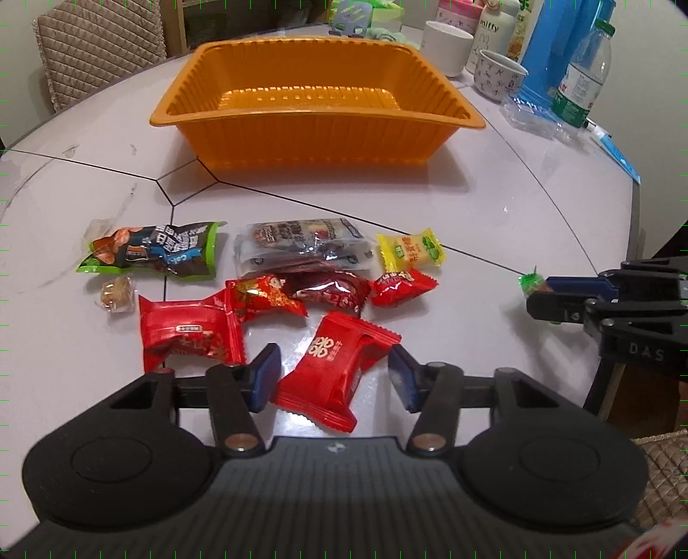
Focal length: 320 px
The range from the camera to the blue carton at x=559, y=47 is 0.328m.
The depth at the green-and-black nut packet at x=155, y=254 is 0.189m.
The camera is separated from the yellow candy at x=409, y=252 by 0.217m.
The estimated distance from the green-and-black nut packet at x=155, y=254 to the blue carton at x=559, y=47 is 0.618m.
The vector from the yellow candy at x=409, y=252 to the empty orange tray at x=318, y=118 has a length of 0.121m.
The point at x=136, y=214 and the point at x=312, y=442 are 0.250m apart.
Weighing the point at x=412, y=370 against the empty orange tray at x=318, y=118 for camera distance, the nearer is the point at x=412, y=370.
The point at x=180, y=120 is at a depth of 0.192m.
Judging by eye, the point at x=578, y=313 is 0.151m from the camera.
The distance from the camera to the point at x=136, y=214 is 0.230m.
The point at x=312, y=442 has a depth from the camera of 0.061m.
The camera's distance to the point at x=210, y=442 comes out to 0.150m.
